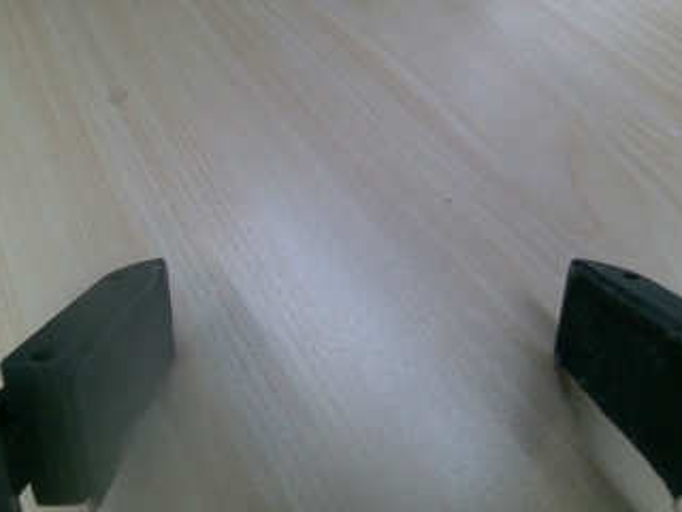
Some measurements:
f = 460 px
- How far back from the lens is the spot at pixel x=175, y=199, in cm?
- 11.9 centimeters.
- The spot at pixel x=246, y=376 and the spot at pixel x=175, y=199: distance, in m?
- 0.051 meters.
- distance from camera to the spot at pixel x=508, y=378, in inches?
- 3.9 inches.
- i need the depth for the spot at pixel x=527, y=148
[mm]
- 130 millimeters.
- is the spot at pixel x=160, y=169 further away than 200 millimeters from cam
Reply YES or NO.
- NO.
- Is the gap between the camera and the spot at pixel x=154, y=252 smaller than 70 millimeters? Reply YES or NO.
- NO.
